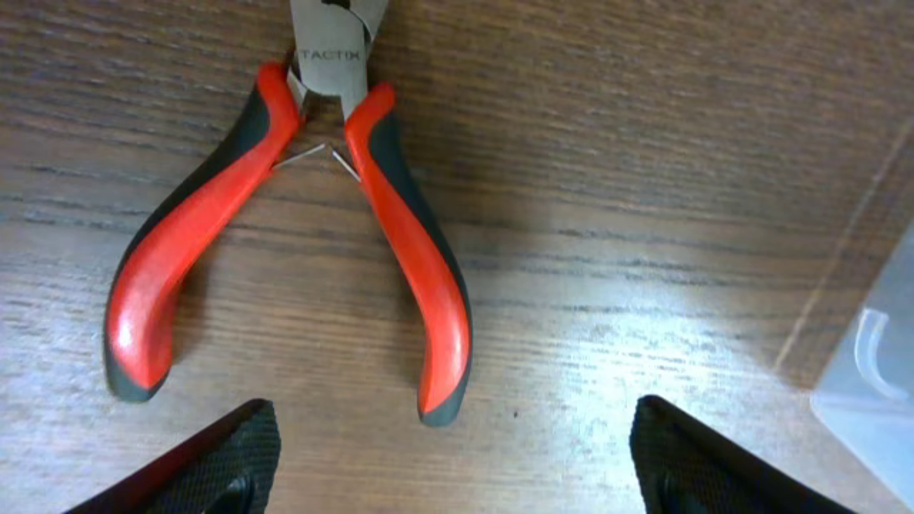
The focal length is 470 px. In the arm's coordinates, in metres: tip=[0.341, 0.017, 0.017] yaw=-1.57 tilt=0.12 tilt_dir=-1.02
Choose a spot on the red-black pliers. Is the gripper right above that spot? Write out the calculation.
Red-black pliers: pixel (337, 26)
Where the gripper would land: (448, 377)
Offset right in the image ≈ -0.020 m
Offset up in the image ≈ 0.075 m
Image right, in the arm's axes = (cos(yaw), sin(yaw)) = (cos(-1.57), sin(-1.57)) = (0.001, -1.000)
Image up, in the arm's axes = (-sin(yaw), cos(yaw)) = (1.000, 0.001)
Move = offset right × image right + offset up × image up = -0.020 × (0.001, -1.000) + 0.075 × (1.000, 0.001) = (0.075, 0.020) m
Goal = tip + move = (0.341, 0.017) + (0.075, 0.020) = (0.416, 0.037) m
Length of the move = √(0.075² + 0.020²) = 0.078 m
Lined up (within 0.02 m)? 0.078 ≥ 0.02, so no
